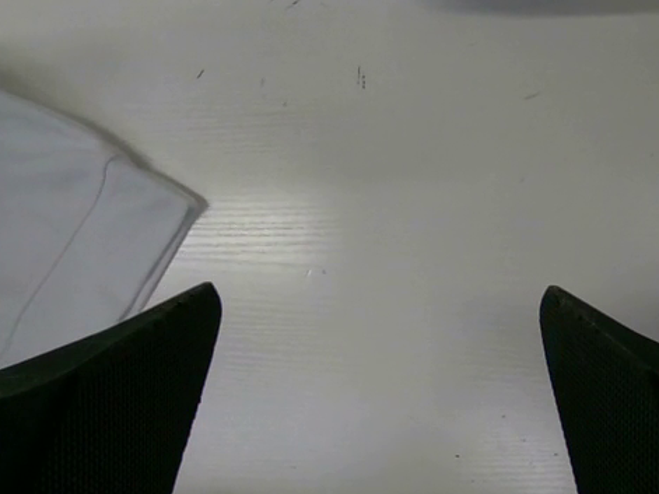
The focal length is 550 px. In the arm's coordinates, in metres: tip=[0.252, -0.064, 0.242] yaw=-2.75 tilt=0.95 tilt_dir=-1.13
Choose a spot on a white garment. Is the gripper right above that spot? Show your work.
White garment: at (62, 235)
Where the gripper would land: (416, 280)
Error right in the image ≈ -0.256 m
Error up in the image ≈ 0.030 m
Image right, in the arm's axes = (cos(yaw), sin(yaw)) = (cos(-2.75), sin(-2.75)) = (-0.924, -0.382)
Image up, in the arm's axes = (-sin(yaw), cos(yaw)) = (0.382, -0.924)
Move = error right × image right + error up × image up = -0.256 × (-0.924, -0.382) + 0.030 × (0.382, -0.924) = (0.248, 0.070) m
Target = tip + move = (0.252, -0.064) + (0.248, 0.070) = (0.500, 0.006) m
Length of the move = √(0.248² + 0.070²) = 0.258 m
Lined up (within 0.02 m)? 0.258 ≥ 0.02, so no
